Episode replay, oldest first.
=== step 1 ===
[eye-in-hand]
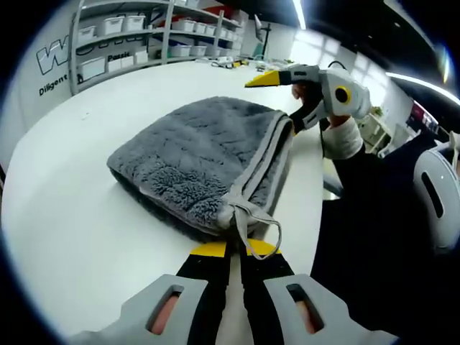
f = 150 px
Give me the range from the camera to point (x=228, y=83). Around 22.0 inches.
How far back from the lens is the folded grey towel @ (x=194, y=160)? Around 5.5 inches.
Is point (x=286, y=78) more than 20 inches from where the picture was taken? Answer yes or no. No.
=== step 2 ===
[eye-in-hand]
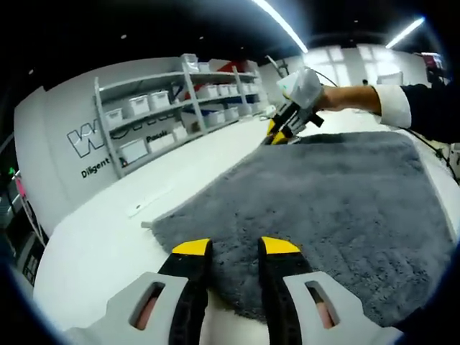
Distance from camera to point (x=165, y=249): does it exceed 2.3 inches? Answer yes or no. Yes.
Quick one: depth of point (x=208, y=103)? Around 128.1 inches.
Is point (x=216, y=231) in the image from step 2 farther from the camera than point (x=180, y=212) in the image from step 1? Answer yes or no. Yes.
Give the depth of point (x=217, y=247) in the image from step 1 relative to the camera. Around 3.8 inches.
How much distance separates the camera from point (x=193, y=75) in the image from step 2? Around 95.4 inches.
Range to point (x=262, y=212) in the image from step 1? Around 4.7 inches.
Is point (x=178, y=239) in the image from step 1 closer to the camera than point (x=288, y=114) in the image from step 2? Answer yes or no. Yes.
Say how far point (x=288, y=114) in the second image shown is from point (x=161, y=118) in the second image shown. Around 110.7 inches.
